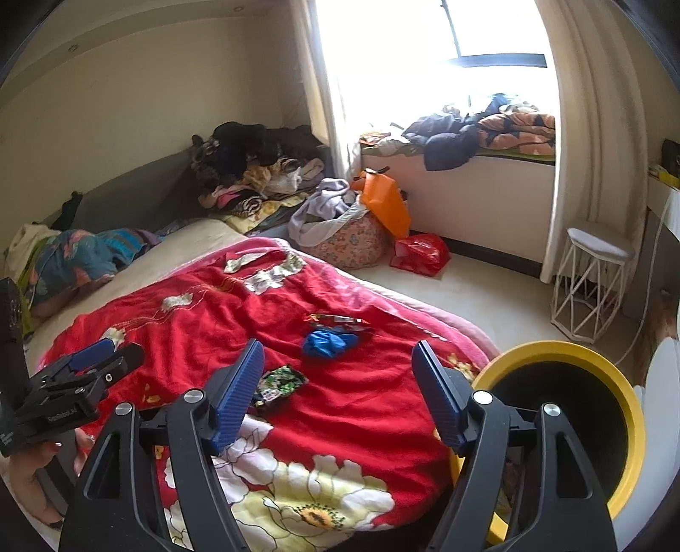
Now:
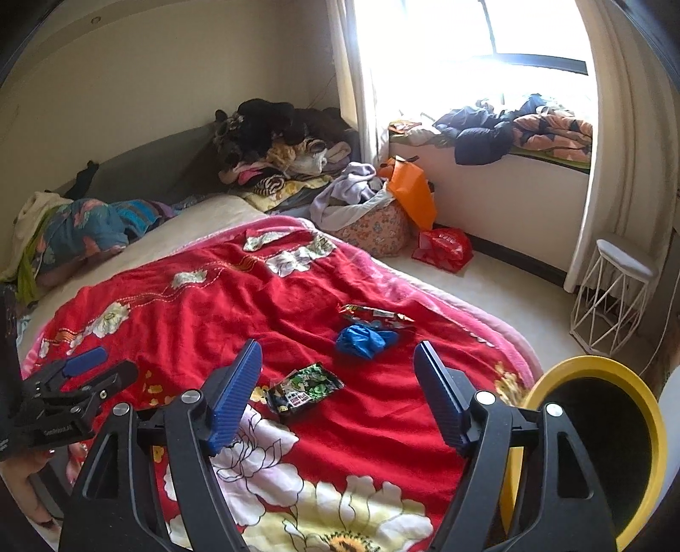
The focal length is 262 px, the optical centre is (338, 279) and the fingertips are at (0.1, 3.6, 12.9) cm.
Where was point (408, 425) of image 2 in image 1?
[366, 412]
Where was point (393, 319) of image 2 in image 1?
[352, 324]
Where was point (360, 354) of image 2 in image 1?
[322, 354]
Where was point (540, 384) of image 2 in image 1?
[487, 370]
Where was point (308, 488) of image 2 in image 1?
[282, 467]
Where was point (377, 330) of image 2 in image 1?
[338, 334]
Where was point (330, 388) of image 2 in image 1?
[297, 384]
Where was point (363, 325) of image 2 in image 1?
[325, 331]
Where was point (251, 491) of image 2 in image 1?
[236, 473]
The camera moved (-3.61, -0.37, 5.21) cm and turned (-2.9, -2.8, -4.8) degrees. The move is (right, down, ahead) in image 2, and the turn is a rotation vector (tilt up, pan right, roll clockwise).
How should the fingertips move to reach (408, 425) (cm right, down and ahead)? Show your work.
Match in image 1: (366, 412)
Lens distortion: too large to triangulate
Depth: about 21.7 cm
Right of the camera: about 6.8 cm
Down from the camera: about 14.2 cm
From the fingertips = (right, down, depth) - fingertips = (6.8, 14.2, 21.7) - (0.1, 3.6, 12.9) = (6.7, 10.6, 8.8) cm
Between the fingers? no
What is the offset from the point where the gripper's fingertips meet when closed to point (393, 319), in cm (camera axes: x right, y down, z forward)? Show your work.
Match in image 1: (352, 324)
Lens distortion: small
Without the rotation = (352, 324) rotated by (2.9, 2.8, 4.8) degrees = (361, 312)
Parallax in x = 361 - 393 = -32 px
Pixels from centre = 361 - 338 = 23 px
Depth = (focal length * move right - pixels from centre * move ahead) / parallax = (262 * (-3.61) - 23 * 5.21) / (-32) = (-945.82 - 119.83) / (-32) = -1065.65 / (-32) = 33.3 cm
Right of the camera: about 7.2 cm
Down from the camera: about 5.3 cm
From the fingertips = (right, down, depth) - fingertips = (7.2, 5.3, 33.3) - (0.1, 3.6, 12.9) = (7.1, 1.7, 20.4) cm
Between the fingers? no
